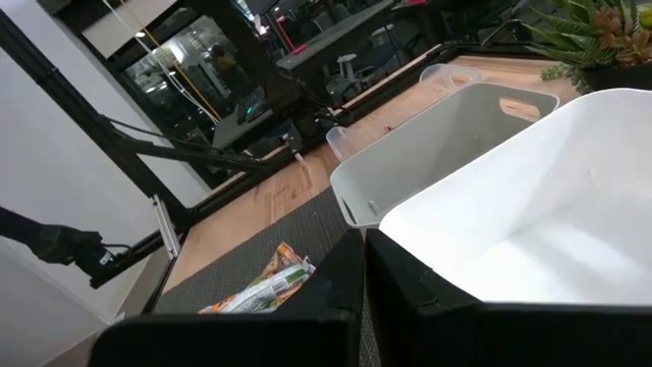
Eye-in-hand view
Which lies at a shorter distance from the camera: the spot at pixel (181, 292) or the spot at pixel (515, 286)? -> Of the two, the spot at pixel (181, 292) and the spot at pixel (515, 286), the one nearest the camera is the spot at pixel (515, 286).
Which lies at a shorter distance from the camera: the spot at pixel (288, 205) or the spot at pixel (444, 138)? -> Of the two, the spot at pixel (288, 205) and the spot at pixel (444, 138), the one nearest the camera is the spot at pixel (444, 138).
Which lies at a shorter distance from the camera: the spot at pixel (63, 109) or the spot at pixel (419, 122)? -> Of the two, the spot at pixel (63, 109) and the spot at pixel (419, 122), the one nearest the camera is the spot at pixel (419, 122).
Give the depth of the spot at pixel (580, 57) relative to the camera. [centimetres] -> From where the picture was taken, the spot at pixel (580, 57) is about 30.0 centimetres away.
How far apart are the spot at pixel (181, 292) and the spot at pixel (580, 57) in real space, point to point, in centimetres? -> The spot at pixel (580, 57) lies at a distance from the spot at pixel (181, 292) of about 59.5 centimetres.
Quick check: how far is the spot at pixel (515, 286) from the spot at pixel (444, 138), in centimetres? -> A straight line from the spot at pixel (515, 286) to the spot at pixel (444, 138) would be 19.6 centimetres long.
